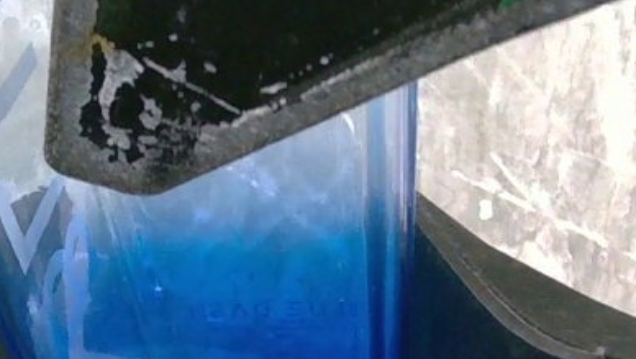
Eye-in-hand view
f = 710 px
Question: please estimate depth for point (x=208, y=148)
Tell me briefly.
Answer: Looks like 2.7 inches.

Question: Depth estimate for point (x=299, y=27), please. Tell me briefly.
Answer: Approximately 2.4 inches.

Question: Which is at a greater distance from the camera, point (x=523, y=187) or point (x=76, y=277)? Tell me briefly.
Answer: The more distant is point (x=523, y=187).

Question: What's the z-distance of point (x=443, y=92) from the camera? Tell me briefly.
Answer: Approximately 11.4 inches.

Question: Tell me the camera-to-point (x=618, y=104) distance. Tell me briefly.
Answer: 12.7 inches or so.

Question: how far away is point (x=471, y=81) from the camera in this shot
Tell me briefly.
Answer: Approximately 11.6 inches.

